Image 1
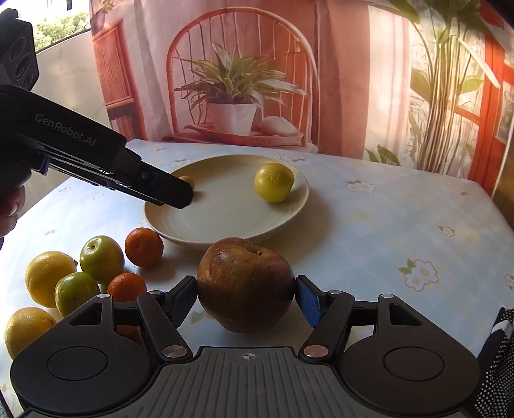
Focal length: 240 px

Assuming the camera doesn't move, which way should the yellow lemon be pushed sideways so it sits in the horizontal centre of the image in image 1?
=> Right
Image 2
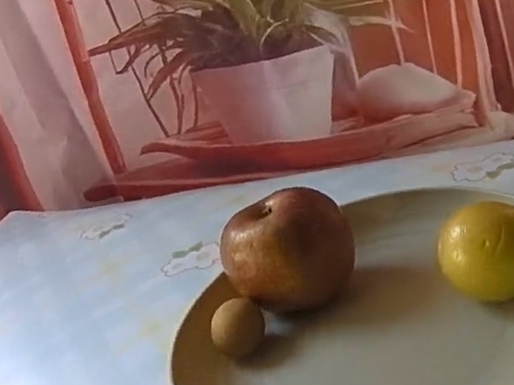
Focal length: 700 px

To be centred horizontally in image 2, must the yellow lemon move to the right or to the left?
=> Left
